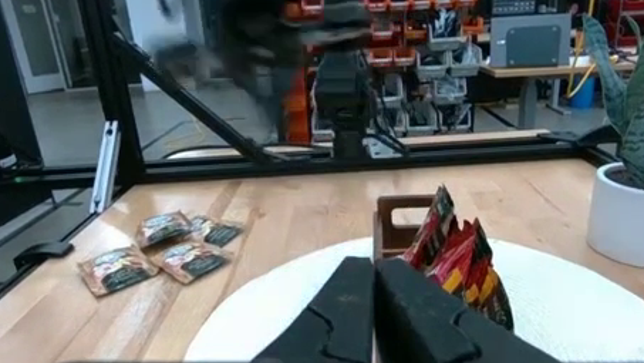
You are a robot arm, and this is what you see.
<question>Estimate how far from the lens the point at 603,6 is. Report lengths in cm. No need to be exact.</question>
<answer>Somewhere near 334 centimetres.</answer>
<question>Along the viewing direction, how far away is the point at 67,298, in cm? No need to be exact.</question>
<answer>About 46 centimetres from the camera.</answer>
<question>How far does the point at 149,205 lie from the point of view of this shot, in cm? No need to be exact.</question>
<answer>I'd say 67 centimetres.</answer>
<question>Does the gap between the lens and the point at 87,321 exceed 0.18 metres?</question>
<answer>Yep</answer>
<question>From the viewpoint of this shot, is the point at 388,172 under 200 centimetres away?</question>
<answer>Yep</answer>
